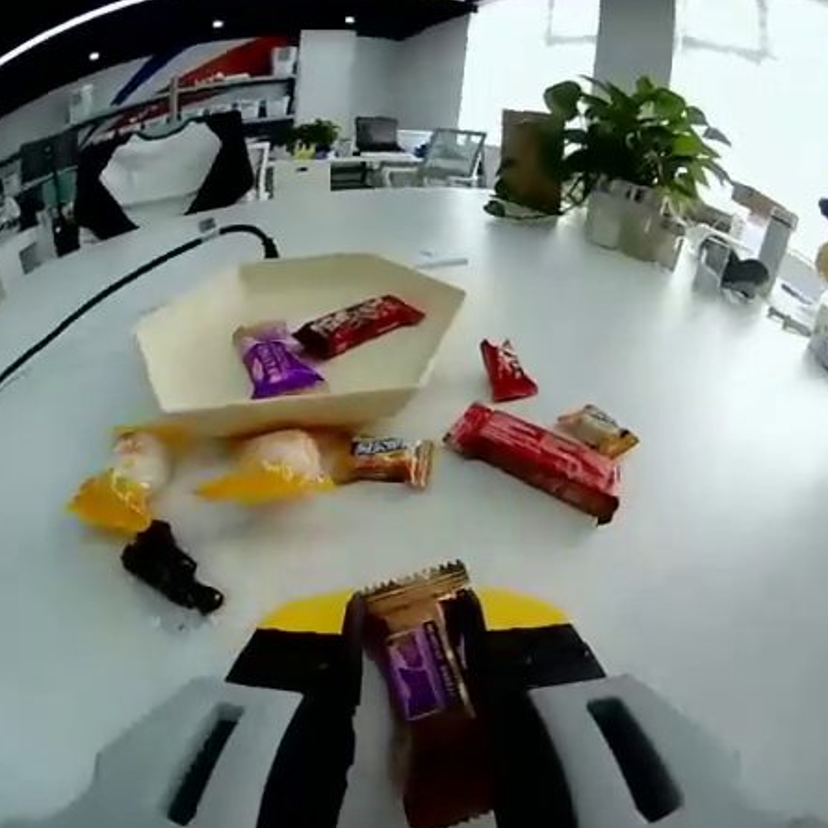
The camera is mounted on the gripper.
Seen from the camera, is the motion right or left when the hand shifts sideways from where the brown packet near <377, 459> is to where the red packet near <513, 385> is?
=> right
If the brown packet near <377, 459> and the red packet near <513, 385> swapped places, which one would move leftward in the picture, the red packet near <513, 385> or the brown packet near <377, 459>?
=> the red packet
